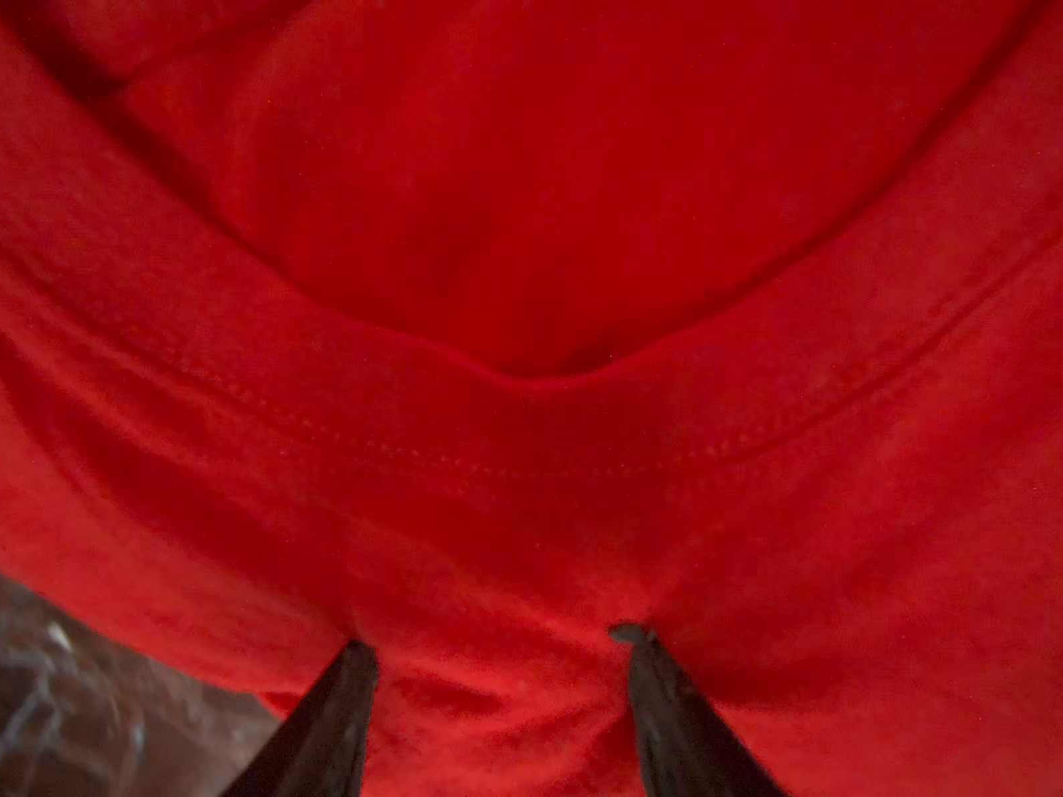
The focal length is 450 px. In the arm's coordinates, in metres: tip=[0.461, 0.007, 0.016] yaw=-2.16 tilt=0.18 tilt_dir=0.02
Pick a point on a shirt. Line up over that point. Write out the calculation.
Shirt: pixel (497, 240)
Going straight down, the gripper lands at: (490, 659)
Gap right in the image ≈ 0.002 m
Gap up in the image ≈ 0.078 m
Image right, in the arm's axes = (cos(yaw), sin(yaw)) = (cos(-2.16), sin(-2.16)) = (-0.556, -0.831)
Image up, in the arm's axes = (-sin(yaw), cos(yaw)) = (0.831, -0.556)
Move = gap right × image right + gap up × image up = 0.002 × (-0.556, -0.831) + 0.078 × (0.831, -0.556) = (0.064, -0.045) m
Goal = tip + move = (0.461, 0.007) + (0.064, -0.045) = (0.525, -0.038) m
Distance to move = √(0.064² + (-0.045)²) = 0.078 m
Lined up already (within 0.02 m)? 0.078 ≥ 0.02, so no
